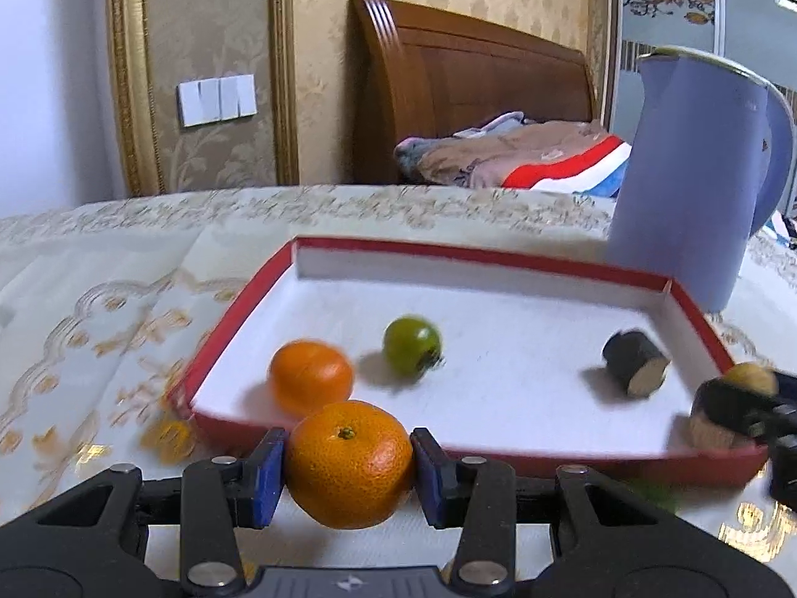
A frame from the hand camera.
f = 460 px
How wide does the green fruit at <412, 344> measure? 36 mm.
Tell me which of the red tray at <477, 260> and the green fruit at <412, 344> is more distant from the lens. The red tray.
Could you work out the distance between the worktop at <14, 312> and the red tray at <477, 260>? 397 mm.
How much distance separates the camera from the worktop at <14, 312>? 332 mm.
